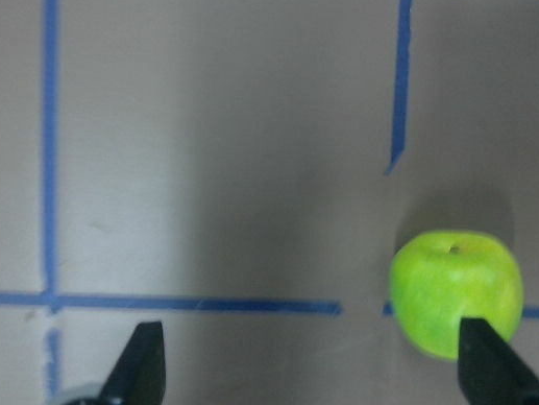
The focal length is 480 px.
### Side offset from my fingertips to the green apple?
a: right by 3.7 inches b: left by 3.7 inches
a: right by 3.7 inches

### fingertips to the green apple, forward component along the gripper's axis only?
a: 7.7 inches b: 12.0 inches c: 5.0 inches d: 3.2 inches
c: 5.0 inches

